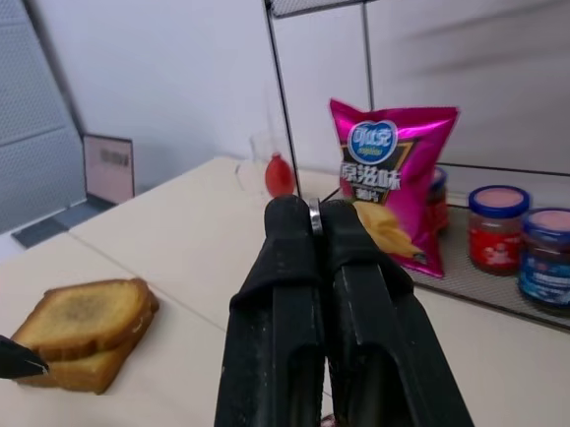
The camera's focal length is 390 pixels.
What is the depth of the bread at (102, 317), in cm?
40.4
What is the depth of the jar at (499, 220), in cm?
41.2
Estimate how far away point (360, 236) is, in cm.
8.0
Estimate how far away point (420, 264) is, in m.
0.429
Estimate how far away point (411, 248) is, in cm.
41.7
